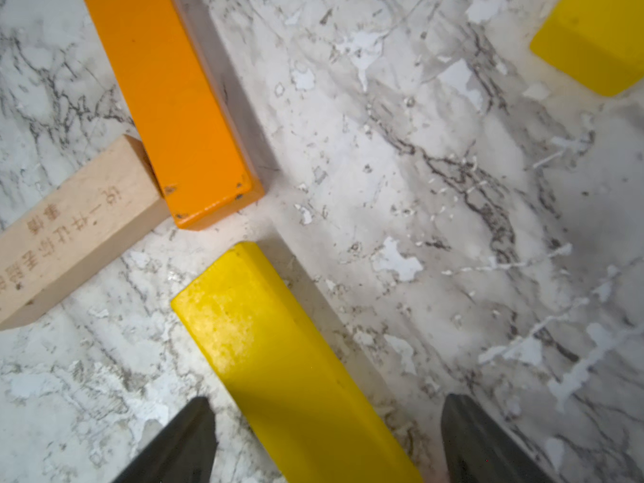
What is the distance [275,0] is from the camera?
0.371ft

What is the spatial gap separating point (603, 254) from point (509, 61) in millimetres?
64

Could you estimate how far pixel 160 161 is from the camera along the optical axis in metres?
0.102

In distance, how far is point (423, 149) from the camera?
106mm

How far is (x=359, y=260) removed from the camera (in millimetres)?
108

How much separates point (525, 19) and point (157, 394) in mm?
173

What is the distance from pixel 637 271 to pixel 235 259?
123 millimetres

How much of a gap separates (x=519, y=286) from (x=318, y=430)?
2.93 inches

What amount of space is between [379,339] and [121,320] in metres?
0.093

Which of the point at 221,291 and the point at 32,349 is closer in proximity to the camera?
the point at 221,291

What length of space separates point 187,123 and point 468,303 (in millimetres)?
105

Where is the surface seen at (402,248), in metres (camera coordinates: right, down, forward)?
(0.027, 0.002, 0.106)

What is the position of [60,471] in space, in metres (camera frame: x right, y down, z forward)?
(-0.096, 0.078, 0.119)

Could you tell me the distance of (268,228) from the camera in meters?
0.112

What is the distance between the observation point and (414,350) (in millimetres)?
105

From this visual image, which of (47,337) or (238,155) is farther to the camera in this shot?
(47,337)

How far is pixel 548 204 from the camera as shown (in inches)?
4.00

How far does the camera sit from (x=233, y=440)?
111 millimetres

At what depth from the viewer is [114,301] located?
0.118 m

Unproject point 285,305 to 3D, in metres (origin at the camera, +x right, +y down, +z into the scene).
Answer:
(-0.011, 0.018, 0.098)
